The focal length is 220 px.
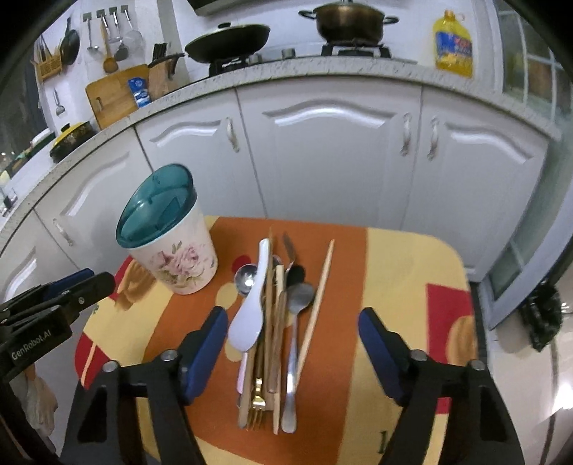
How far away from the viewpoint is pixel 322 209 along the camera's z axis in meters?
0.664

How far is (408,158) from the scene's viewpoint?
1.496 ft

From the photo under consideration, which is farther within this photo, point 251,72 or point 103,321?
point 251,72

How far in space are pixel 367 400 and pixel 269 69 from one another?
1.956 ft

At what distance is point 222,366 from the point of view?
21.5 centimetres

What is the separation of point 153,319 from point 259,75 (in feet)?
1.732

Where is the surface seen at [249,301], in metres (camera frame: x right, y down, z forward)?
(-0.044, 0.055, 0.247)

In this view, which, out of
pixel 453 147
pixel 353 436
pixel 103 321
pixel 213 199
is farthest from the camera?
pixel 213 199

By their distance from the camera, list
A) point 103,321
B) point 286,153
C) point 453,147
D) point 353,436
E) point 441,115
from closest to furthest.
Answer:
point 353,436
point 103,321
point 441,115
point 453,147
point 286,153

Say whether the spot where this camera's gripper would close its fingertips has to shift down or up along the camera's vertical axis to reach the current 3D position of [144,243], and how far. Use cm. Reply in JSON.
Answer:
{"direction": "up", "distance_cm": 4.7}

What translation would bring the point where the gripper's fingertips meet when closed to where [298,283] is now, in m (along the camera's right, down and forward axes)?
(0.012, 0.001, 0.147)

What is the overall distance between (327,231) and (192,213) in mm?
198

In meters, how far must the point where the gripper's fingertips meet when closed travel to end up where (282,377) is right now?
0.115

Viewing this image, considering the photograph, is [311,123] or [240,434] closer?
[240,434]

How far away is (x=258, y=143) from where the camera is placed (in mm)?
548

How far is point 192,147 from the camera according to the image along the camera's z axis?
0.602 metres

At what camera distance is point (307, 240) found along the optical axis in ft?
1.072

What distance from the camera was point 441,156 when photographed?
41.3 cm

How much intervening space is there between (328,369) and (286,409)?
0.060m

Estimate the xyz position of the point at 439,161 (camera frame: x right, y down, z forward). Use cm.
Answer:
(38.0, -23.3, 42.4)

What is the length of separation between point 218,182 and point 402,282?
0.643 m

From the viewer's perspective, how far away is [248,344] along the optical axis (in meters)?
0.218

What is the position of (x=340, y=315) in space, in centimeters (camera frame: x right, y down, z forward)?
(6.0, 7.0, 24.0)

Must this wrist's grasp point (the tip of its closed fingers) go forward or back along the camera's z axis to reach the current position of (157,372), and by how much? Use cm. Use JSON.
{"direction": "back", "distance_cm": 6.8}

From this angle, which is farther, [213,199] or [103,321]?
[213,199]

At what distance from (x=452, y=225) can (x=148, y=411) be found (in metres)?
0.821

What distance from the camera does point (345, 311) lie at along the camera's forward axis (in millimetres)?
242
